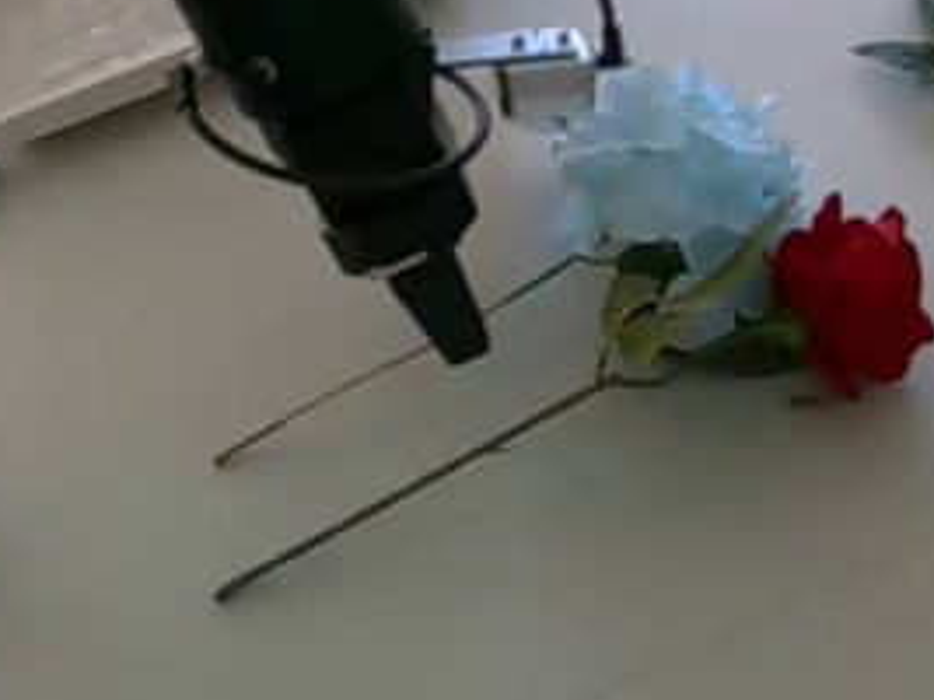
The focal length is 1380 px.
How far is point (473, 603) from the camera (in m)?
0.579
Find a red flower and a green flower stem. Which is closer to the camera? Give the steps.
Red flower: at (862, 302), depth ≈ 58.6 cm
Green flower stem: at (578, 397), depth ≈ 64.7 cm
Depths: 58.6 < 64.7
Closer to the camera: red flower
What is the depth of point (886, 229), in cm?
59.3
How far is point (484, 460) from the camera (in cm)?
63.1
